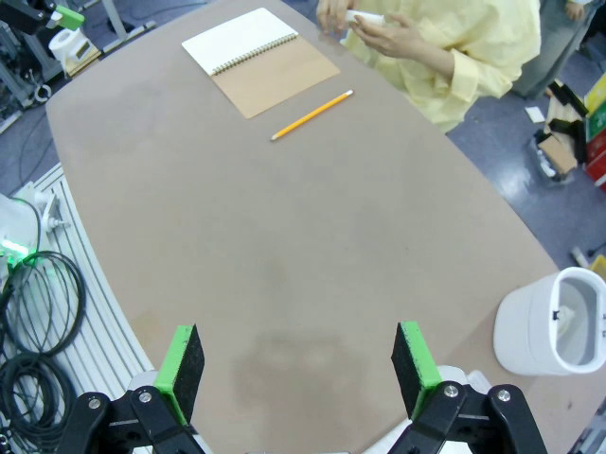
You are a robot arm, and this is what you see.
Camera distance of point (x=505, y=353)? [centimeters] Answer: 40.5
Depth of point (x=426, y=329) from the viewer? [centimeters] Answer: 44.5
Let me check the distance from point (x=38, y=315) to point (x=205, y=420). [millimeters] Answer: 470
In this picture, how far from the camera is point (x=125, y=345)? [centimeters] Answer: 54.9
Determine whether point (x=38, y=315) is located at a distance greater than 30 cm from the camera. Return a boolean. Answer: True
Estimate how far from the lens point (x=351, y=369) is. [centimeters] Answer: 42.6
